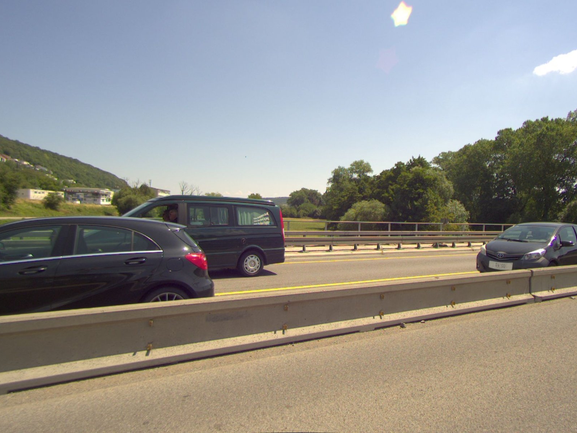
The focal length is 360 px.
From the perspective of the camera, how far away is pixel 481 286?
6.03 meters

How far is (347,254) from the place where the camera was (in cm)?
1399

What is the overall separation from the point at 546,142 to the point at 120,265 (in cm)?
9483

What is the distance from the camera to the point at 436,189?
250ft

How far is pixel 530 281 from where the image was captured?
6750mm

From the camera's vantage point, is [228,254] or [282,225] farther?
[282,225]

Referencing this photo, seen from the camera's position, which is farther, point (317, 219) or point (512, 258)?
point (317, 219)

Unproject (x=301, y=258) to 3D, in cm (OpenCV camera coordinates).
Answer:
(46, 142, 1255)

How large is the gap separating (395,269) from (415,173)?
6726 centimetres

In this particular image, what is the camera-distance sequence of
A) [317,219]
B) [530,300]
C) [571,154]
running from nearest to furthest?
1. [530,300]
2. [317,219]
3. [571,154]

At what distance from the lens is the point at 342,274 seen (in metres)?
9.11

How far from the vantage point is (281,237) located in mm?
9273

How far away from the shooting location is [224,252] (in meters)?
4.63

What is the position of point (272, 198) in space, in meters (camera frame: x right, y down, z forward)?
(-0.42, -0.45, 9.26)

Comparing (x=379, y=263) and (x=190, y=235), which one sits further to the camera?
(x=379, y=263)

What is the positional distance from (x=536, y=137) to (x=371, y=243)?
78.5 metres

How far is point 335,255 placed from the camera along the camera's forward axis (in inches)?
525

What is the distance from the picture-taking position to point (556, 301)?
6.39 metres

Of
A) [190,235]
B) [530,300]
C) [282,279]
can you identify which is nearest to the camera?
[190,235]

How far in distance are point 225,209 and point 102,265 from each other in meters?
6.47

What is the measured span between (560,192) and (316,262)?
289ft

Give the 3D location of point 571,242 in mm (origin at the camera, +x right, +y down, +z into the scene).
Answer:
(7170, 627, 8745)

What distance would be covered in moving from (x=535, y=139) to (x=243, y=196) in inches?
3490
